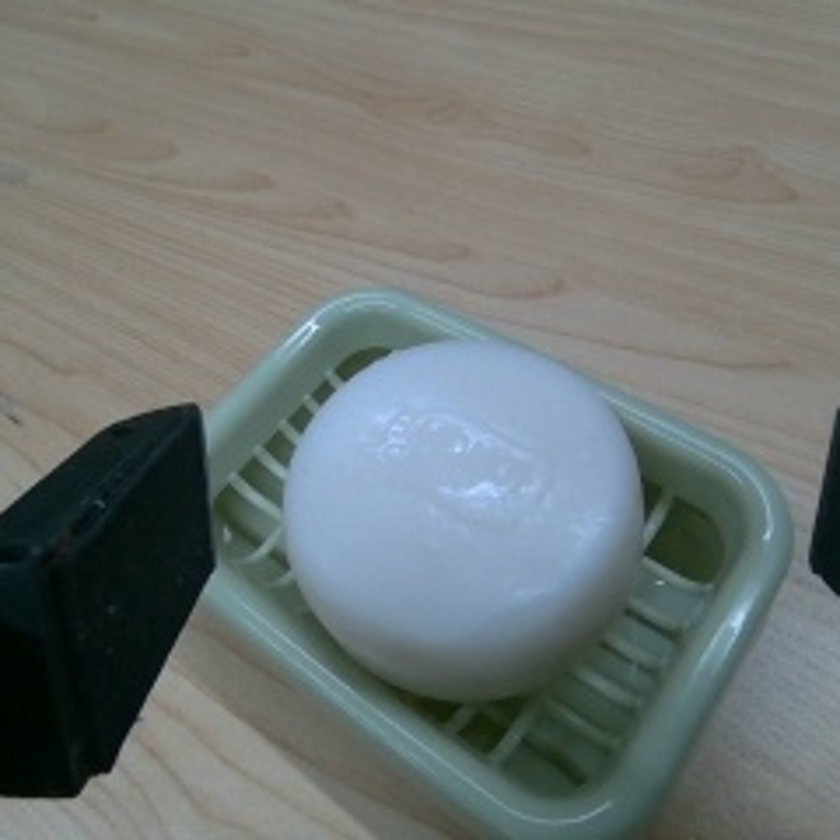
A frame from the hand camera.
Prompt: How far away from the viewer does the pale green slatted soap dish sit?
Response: 0.146 meters.

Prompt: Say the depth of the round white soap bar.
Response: 0.129 meters.

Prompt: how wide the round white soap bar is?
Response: 0.063 meters.

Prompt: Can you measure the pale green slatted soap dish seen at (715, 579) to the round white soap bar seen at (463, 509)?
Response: 0.054 meters.

